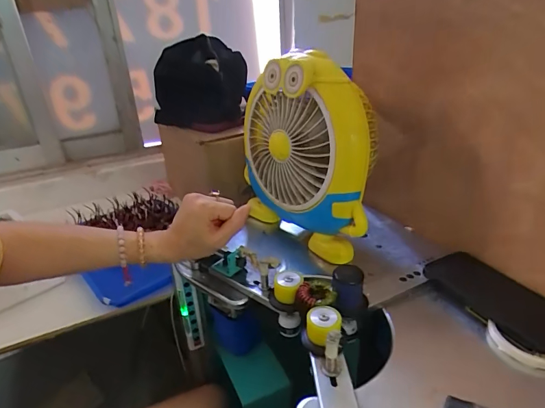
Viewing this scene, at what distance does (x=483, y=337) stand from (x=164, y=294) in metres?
0.490

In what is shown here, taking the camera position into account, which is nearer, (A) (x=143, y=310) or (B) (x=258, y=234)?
(B) (x=258, y=234)

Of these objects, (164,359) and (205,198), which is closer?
(205,198)

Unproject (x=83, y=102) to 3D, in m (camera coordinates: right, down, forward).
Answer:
(-0.516, -0.278, 1.044)

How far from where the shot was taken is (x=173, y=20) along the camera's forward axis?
42.04 inches

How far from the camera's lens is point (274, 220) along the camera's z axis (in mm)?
658

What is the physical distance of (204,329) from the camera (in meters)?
0.683

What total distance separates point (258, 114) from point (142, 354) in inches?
32.24

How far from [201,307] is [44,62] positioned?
800 millimetres

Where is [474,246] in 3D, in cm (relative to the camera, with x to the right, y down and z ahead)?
(27.9, 5.9, 53.0)

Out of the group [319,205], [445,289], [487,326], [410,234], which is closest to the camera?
[487,326]

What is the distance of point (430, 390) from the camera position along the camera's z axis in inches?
14.50

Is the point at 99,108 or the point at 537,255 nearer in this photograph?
the point at 537,255

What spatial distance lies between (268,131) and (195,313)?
1.077 ft

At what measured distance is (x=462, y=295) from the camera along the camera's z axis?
0.470 meters

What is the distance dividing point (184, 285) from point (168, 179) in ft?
1.658

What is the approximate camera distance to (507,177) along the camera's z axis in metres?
0.480

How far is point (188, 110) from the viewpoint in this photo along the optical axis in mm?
803

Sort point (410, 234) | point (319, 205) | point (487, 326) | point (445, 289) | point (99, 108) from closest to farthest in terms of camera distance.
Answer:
point (487, 326)
point (445, 289)
point (319, 205)
point (410, 234)
point (99, 108)

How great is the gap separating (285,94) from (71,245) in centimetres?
33.9

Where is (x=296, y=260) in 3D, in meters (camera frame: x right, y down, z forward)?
(0.037, 0.088, 0.595)

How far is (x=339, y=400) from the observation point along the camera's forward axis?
0.350 metres

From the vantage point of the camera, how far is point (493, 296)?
45.4 centimetres
